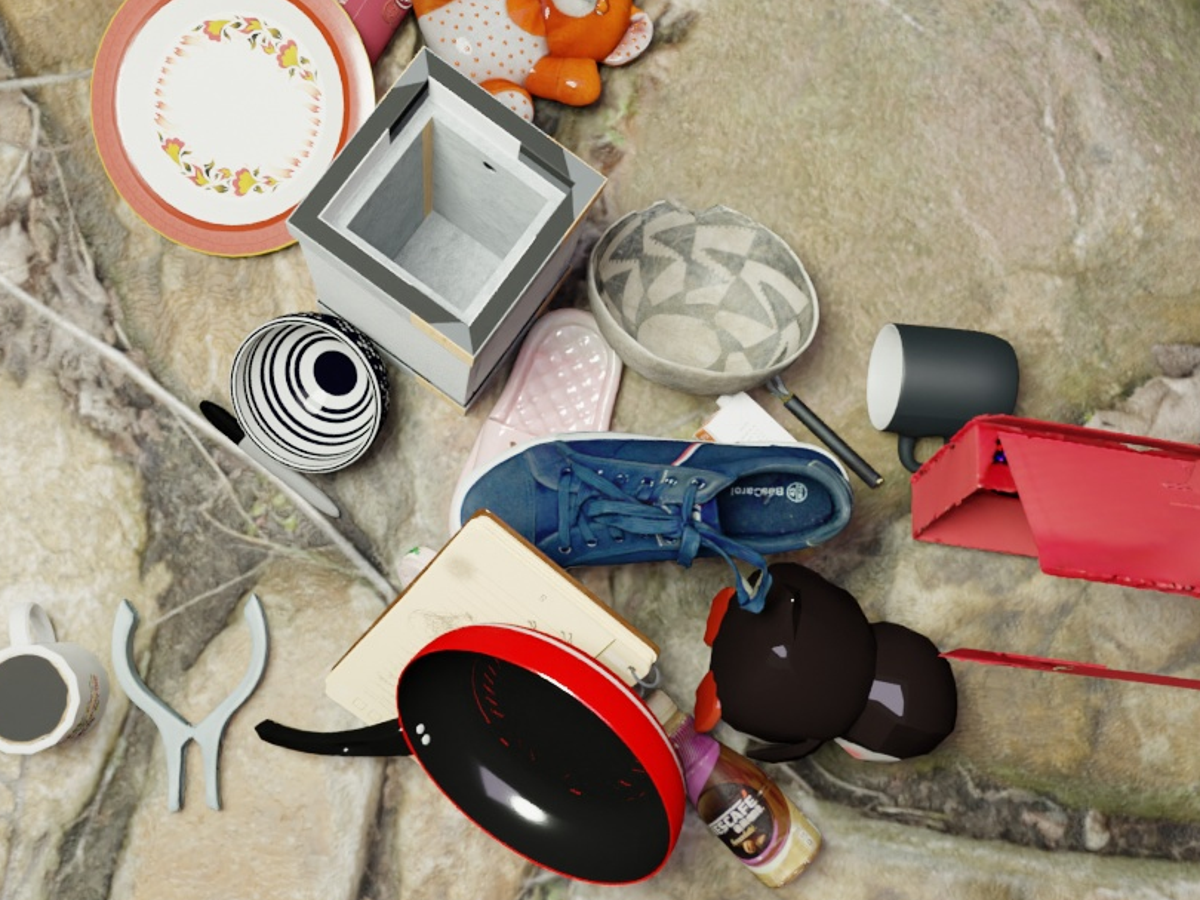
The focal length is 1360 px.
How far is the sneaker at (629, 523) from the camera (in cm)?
96.5
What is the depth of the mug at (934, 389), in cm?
107.0
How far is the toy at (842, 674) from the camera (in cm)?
100.2
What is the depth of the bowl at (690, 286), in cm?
104.7
